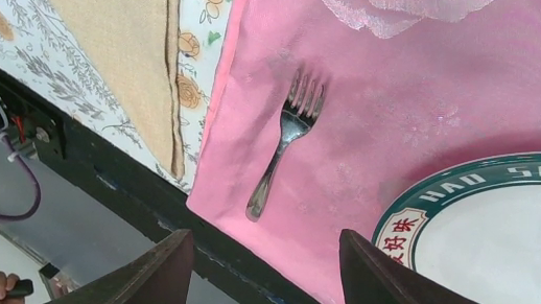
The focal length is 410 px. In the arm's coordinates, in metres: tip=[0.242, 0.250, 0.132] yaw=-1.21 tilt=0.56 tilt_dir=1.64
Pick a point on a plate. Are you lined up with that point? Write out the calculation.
Plate: pixel (503, 230)
Spot straight below the gripper: (373, 104)
Offset right in the image ≈ 0.085 m
Offset up in the image ≈ -0.055 m
Image right, in the arm's axes = (cos(yaw), sin(yaw)) = (cos(-1.21), sin(-1.21)) = (0.353, -0.936)
Image up, in the arm's axes = (-sin(yaw), cos(yaw)) = (0.936, 0.353)
Move = offset right × image right + offset up × image up = 0.085 × (0.353, -0.936) + (-0.055) × (0.936, 0.353) = (-0.021, -0.099) m
Target = tip + move = (0.242, 0.250) + (-0.021, -0.099) = (0.221, 0.151) m
Length of the move = √((-0.021)² + (-0.099)²) = 0.101 m
Lined up (within 0.02 m)? 0.101 ≥ 0.02, so no
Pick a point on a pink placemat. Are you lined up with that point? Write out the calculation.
Pink placemat: pixel (454, 40)
Spot straight below the gripper: (373, 104)
Offset right in the image ≈ 0.032 m
Offset up in the image ≈ 0.042 m
Image right, in the arm's axes = (cos(yaw), sin(yaw)) = (cos(-1.21), sin(-1.21)) = (0.353, -0.936)
Image up, in the arm's axes = (-sin(yaw), cos(yaw)) = (0.936, 0.353)
Move = offset right × image right + offset up × image up = 0.032 × (0.353, -0.936) + 0.042 × (0.936, 0.353) = (0.051, -0.015) m
Target = tip + move = (0.242, 0.250) + (0.051, -0.015) = (0.293, 0.235) m
Length of the move = √(0.051² + (-0.015)²) = 0.053 m
Lined up (within 0.02 m)? 0.053 ≥ 0.02, so no
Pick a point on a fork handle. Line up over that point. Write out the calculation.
Fork handle: pixel (258, 201)
Spot straight below the gripper: (373, 104)
Offset right in the image ≈ -0.077 m
Offset up in the image ≈ -0.110 m
Image right, in the arm's axes = (cos(yaw), sin(yaw)) = (cos(-1.21), sin(-1.21)) = (0.353, -0.936)
Image up, in the arm's axes = (-sin(yaw), cos(yaw)) = (0.936, 0.353)
Move = offset right × image right + offset up × image up = -0.077 × (0.353, -0.936) + (-0.110) × (0.936, 0.353) = (-0.130, 0.033) m
Target = tip + move = (0.242, 0.250) + (-0.130, 0.033) = (0.112, 0.283) m
Length of the move = √((-0.130)² + 0.033²) = 0.134 m
Lined up before moving (within 0.02 m)? 0.134 ≥ 0.02, so no
